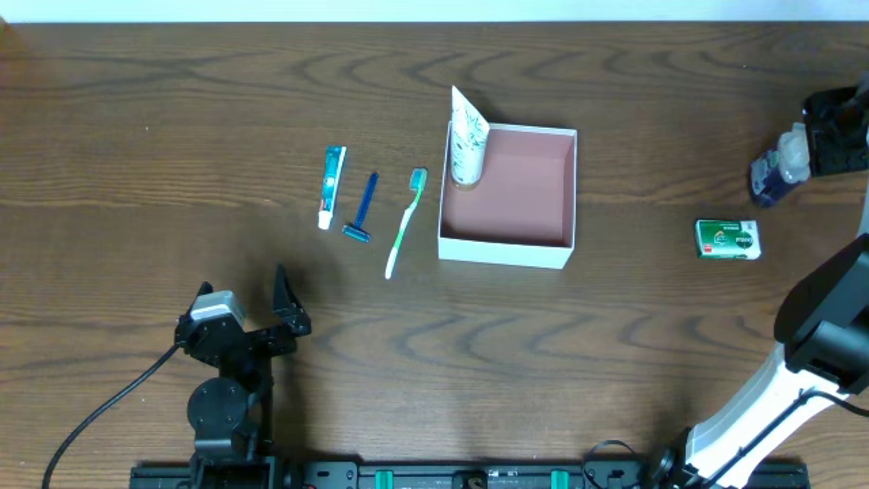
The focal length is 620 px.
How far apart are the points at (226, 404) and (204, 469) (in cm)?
10.8
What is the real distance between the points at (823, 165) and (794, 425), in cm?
34.3
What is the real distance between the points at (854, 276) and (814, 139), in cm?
35.3
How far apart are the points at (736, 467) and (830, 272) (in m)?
0.248
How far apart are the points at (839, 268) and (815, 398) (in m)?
0.136
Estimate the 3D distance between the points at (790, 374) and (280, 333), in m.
0.511
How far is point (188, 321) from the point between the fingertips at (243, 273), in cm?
8.6
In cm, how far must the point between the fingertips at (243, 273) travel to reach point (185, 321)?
8.8
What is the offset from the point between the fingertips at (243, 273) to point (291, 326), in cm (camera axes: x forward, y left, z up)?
-3.7, -6.7, -6.0
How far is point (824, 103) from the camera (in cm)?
75.5
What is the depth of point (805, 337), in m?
0.521
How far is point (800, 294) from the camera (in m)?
0.548
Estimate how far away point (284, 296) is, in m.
0.703
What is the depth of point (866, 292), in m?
0.484
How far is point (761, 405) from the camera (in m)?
0.588
